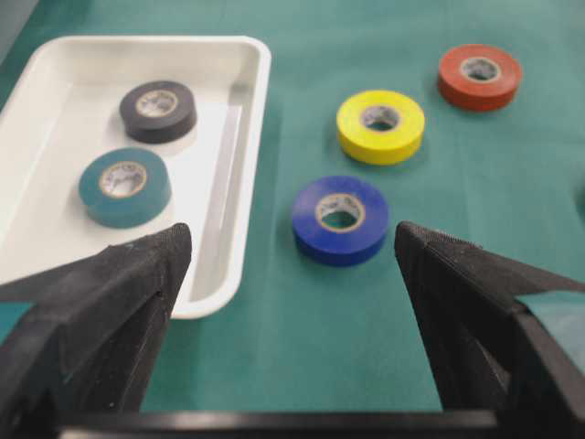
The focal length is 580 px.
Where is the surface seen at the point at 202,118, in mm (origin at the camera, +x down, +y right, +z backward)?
(-89, -76, -539)

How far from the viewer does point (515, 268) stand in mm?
120

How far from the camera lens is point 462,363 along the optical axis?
5.08 inches

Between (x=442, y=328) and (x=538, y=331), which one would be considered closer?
(x=538, y=331)

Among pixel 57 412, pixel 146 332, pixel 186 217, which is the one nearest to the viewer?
pixel 57 412

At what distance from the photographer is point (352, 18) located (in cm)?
62.5

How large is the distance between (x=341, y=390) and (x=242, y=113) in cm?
27.4

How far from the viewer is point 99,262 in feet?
0.403

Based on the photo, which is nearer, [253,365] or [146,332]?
[146,332]

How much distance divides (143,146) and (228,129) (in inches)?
3.08

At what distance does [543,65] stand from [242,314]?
387mm

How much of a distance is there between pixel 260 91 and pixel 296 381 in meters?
0.247

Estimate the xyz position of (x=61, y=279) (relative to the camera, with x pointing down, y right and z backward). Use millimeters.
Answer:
(12, -43, -112)

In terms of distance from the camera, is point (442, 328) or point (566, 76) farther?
point (566, 76)

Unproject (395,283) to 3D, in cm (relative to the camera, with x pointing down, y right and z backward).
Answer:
(5.0, 8.1, -42.3)

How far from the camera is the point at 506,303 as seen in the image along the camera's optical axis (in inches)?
3.93

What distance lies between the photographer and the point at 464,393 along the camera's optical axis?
4.87 inches

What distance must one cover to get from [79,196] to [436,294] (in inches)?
16.18

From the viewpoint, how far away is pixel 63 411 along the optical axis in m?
0.091

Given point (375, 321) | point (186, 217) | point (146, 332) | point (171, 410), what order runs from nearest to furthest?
point (146, 332)
point (171, 410)
point (375, 321)
point (186, 217)

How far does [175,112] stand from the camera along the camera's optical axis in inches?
20.13

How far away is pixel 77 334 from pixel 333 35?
56.1 cm

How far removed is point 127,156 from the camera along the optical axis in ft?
1.576
